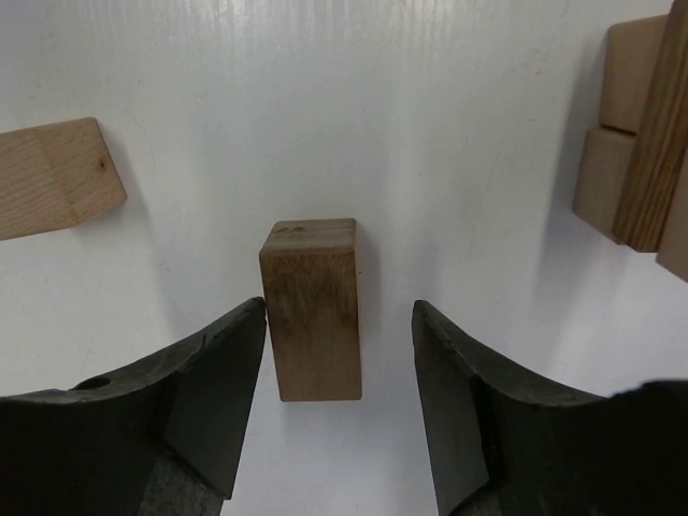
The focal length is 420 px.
1. Suppose the robot picks up the half-built tower, then the upright block near (312, 306). Which way does its hand move between the picks, left or right?
left
2. Where would you grab the half-built tower, its right or left side, to pull it out toward the nearest side edge of the image?
right
